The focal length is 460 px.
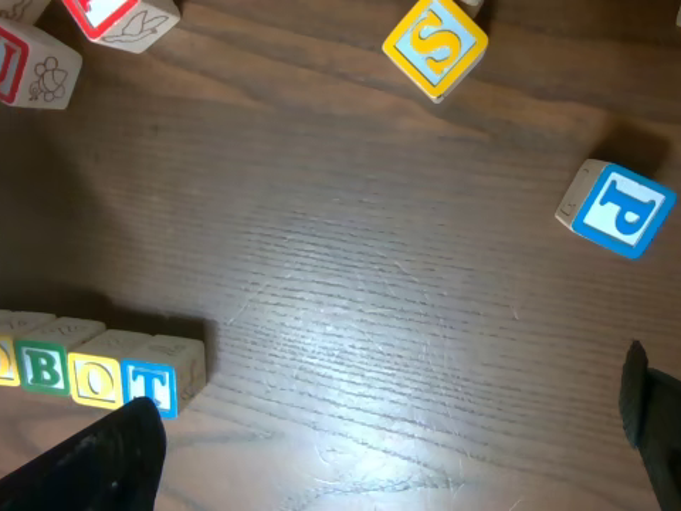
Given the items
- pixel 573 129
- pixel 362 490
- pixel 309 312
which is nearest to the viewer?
pixel 573 129

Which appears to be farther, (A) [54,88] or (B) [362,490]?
(B) [362,490]

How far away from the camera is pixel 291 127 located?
0.719 ft

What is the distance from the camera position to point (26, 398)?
0.990ft

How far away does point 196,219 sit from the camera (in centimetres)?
24.3

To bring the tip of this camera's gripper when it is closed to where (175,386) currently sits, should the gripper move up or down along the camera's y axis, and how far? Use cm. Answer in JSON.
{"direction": "down", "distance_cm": 3.1}

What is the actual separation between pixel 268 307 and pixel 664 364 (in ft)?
0.649

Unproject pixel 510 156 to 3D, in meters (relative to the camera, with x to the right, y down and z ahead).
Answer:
(0.076, -0.044, 0.200)

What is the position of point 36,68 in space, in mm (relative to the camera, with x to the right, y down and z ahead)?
(-134, -83, 214)

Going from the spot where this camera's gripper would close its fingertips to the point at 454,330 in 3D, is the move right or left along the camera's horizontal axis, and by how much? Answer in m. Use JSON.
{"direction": "right", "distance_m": 0.049}

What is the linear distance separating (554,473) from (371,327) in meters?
0.125

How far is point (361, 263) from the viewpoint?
0.750ft

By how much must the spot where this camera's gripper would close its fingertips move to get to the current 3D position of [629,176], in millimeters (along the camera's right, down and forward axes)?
(101, -64, 69)

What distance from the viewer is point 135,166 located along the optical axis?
243 mm

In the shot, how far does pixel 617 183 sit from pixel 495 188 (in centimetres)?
5.2

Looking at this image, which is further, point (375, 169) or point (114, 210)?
point (114, 210)

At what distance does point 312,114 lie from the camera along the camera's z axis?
215 mm

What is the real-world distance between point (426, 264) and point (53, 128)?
0.204m

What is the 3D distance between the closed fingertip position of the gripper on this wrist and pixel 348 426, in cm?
17.1

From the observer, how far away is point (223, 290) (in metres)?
0.250

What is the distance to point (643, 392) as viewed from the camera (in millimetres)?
83

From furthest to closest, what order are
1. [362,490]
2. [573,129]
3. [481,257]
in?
1. [362,490]
2. [481,257]
3. [573,129]

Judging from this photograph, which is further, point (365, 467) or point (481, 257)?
point (365, 467)

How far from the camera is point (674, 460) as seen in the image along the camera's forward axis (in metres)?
0.077

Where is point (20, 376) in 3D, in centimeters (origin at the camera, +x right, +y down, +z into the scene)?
(-16.8, 6.4, 25.7)

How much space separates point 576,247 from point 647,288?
3.8 cm

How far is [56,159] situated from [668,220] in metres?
0.302
